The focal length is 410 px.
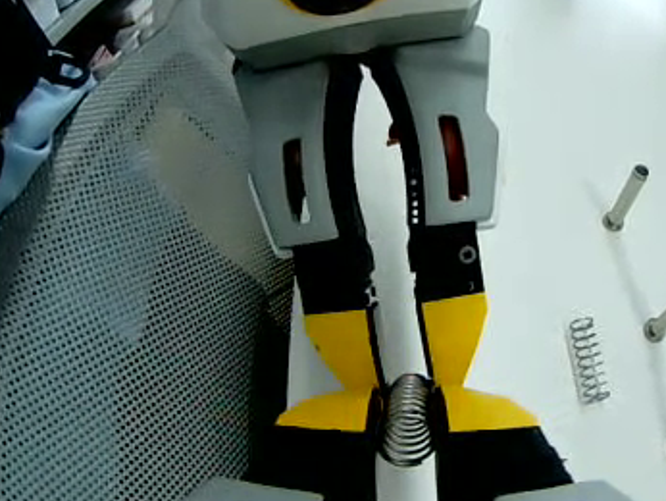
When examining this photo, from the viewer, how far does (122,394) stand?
0.601 feet

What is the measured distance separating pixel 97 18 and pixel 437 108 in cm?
195.5

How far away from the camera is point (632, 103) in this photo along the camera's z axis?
0.306 metres

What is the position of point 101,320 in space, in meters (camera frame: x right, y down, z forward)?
(-0.124, 0.040, 0.188)

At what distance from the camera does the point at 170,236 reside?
238 millimetres

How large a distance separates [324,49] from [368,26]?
0.019m

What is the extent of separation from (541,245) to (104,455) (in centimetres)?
29.0

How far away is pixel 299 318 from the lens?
0.256 metres

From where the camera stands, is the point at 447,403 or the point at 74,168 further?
the point at 74,168

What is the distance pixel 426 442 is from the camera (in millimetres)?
98

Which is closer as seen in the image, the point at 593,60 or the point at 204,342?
the point at 204,342

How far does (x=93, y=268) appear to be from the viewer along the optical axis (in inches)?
7.58

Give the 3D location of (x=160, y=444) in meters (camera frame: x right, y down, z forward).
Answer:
(-0.096, 0.105, 0.188)

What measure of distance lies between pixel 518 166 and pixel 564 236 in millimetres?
72

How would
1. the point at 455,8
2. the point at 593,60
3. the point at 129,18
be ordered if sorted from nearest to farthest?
the point at 455,8 → the point at 593,60 → the point at 129,18

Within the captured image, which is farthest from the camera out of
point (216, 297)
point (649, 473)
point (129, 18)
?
point (129, 18)

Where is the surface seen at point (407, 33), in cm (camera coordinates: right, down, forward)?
(1.9, -6.0, 10.1)

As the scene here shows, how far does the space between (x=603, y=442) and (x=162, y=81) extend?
346 millimetres

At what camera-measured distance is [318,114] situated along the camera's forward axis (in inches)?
4.81

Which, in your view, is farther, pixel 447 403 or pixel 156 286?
pixel 156 286

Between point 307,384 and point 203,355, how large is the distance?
0.065 metres

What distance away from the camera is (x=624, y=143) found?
0.923 feet

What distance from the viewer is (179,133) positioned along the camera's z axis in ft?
0.825
